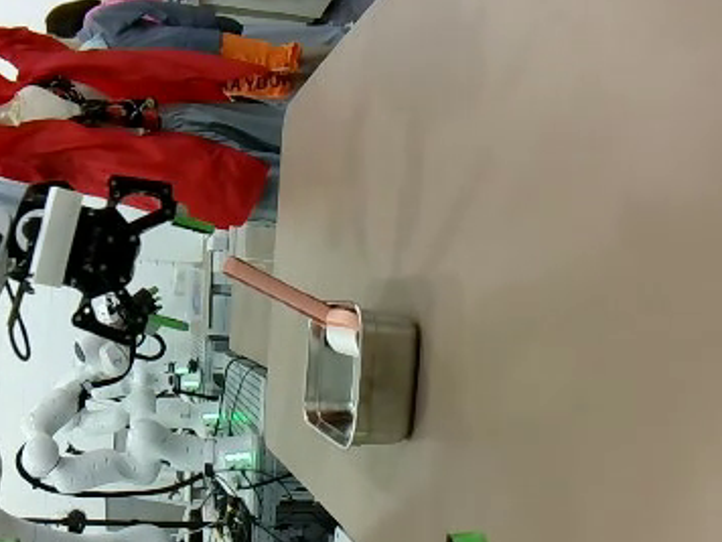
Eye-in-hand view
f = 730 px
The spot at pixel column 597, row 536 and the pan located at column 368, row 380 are 27 cm apart.
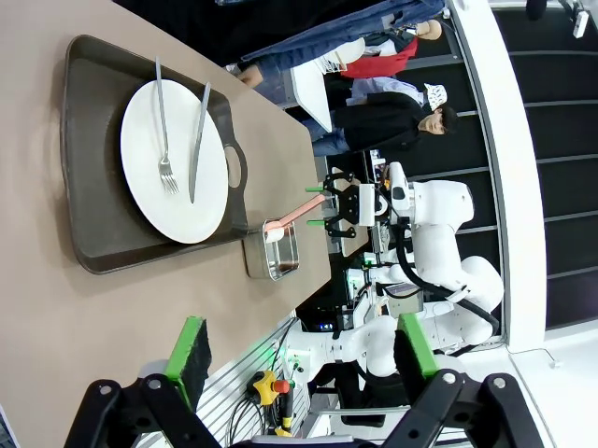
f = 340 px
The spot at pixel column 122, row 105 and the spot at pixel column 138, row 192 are 13 cm apart.
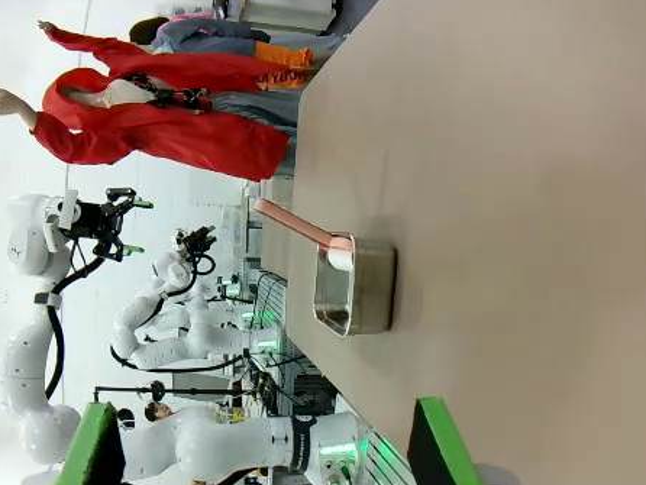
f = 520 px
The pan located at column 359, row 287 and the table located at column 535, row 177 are 28 cm apart.
